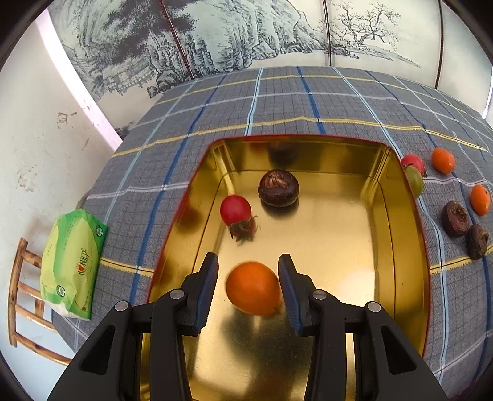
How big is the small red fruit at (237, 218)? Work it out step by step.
Physical size ≈ 4.2 cm
Endpoints: (230, 195), (244, 238)
Apparent size = √((244 - 230)² + (238 - 195)²) = 45 px
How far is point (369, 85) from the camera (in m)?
0.30
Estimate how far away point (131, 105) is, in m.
0.62
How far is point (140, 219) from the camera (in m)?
0.21
